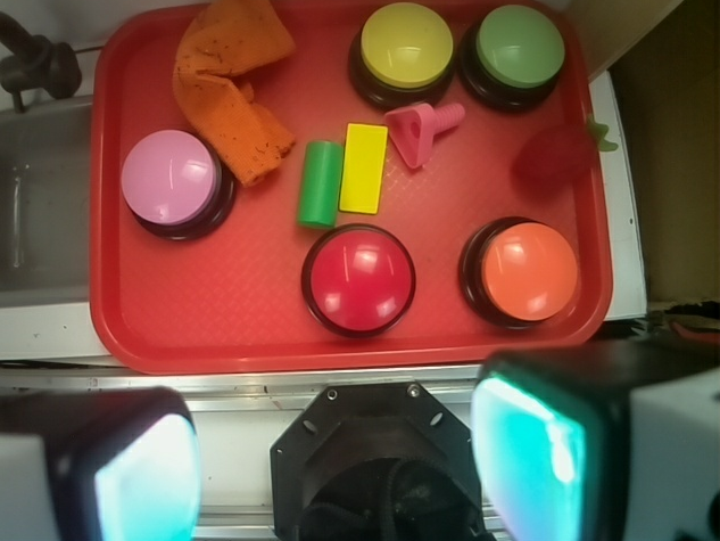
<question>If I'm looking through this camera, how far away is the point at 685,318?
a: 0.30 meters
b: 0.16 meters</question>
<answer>a</answer>
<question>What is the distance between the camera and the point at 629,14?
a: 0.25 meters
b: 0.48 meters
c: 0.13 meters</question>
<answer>a</answer>
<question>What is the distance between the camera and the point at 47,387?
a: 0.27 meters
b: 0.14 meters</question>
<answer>a</answer>
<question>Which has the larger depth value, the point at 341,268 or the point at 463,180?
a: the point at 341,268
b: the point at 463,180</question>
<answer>b</answer>
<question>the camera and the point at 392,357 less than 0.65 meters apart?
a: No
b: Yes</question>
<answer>b</answer>
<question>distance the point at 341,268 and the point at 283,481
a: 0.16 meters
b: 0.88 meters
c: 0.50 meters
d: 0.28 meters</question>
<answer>a</answer>
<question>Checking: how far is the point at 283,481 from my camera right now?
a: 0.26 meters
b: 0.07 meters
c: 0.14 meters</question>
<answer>a</answer>
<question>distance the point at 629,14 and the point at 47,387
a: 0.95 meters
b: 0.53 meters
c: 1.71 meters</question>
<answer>b</answer>
